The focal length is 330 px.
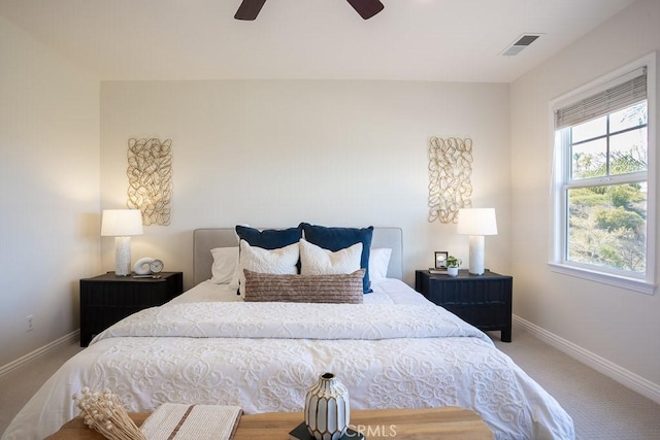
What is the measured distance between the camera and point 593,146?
283 cm

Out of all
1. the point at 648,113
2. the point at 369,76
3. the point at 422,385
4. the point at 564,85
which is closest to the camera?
the point at 422,385

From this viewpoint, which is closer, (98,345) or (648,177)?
(98,345)

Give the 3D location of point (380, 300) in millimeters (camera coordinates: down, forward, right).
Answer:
(598, 2484, 372)

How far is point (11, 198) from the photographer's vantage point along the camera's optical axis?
2.66 meters

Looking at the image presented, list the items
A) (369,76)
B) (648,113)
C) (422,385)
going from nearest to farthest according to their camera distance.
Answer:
(422,385) → (648,113) → (369,76)

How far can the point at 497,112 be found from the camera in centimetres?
370

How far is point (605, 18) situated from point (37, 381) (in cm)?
504

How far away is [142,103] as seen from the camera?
358 cm

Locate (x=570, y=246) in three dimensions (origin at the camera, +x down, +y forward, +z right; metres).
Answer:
(0.25, 3.07, 2.21)

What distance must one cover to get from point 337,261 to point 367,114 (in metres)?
1.79

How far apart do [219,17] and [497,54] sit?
95.4 inches

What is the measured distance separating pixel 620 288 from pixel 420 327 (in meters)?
1.84

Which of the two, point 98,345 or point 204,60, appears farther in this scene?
point 204,60

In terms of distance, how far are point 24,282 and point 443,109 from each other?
425 centimetres

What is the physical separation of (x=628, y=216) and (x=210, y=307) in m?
3.04

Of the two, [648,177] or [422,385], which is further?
[648,177]

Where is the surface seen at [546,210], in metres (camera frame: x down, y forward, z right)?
(-0.09, 3.22, 2.08)

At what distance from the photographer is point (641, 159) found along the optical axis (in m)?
2.39

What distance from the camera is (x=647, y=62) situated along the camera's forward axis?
227 centimetres

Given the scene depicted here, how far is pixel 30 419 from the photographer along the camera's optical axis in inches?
53.8

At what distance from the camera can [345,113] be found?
142 inches

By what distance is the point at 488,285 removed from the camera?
319 cm
